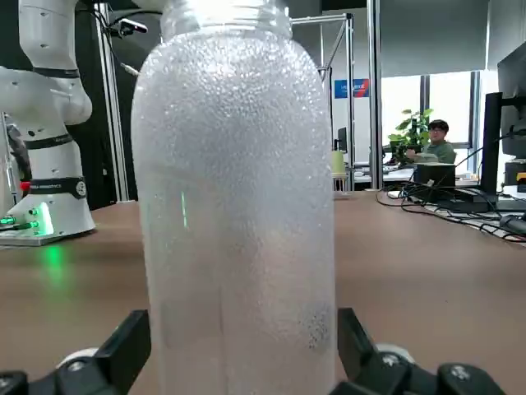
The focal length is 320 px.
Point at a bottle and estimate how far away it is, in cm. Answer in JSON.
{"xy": [237, 206], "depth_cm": 11.8}
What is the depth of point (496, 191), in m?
0.919
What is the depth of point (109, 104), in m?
1.488
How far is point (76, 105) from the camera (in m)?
0.792
